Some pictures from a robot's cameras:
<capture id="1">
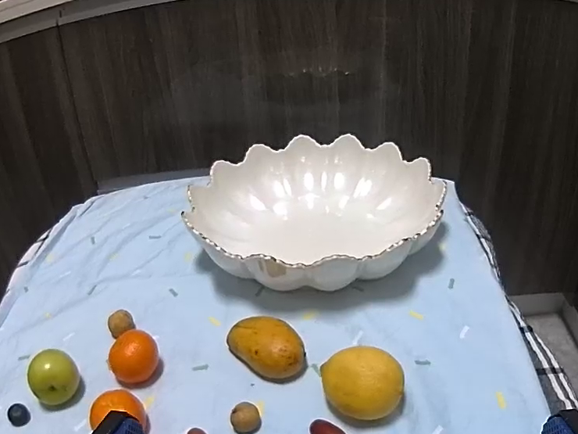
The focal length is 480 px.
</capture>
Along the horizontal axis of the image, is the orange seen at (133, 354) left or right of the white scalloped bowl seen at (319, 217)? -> left
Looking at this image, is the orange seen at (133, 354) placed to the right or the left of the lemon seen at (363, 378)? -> left
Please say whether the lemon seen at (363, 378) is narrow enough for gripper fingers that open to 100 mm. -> Yes.
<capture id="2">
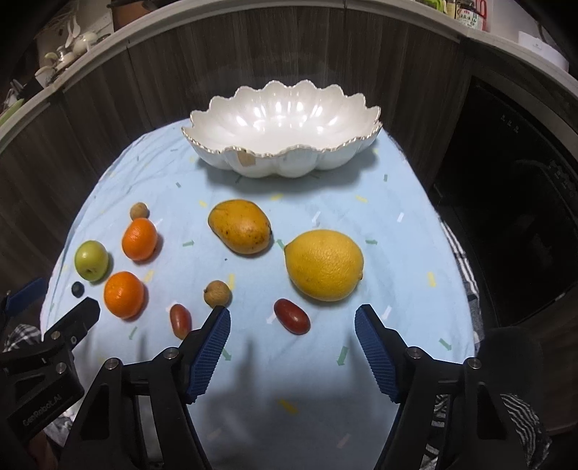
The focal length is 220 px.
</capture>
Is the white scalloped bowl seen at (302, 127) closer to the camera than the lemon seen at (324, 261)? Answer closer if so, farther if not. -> farther
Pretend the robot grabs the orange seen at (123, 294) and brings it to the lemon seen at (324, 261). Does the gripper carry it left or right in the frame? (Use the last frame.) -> right
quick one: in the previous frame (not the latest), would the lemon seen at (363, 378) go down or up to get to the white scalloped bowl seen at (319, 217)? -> up
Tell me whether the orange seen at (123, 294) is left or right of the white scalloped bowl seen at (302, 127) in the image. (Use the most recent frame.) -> left
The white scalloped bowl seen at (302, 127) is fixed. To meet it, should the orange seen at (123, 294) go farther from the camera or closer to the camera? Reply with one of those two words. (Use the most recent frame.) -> farther
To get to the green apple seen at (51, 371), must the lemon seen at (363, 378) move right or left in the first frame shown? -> left
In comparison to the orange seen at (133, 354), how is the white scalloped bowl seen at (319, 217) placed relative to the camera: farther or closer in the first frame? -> farther
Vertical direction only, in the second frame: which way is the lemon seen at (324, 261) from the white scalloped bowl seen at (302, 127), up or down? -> down
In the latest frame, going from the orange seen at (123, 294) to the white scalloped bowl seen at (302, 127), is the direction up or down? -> up
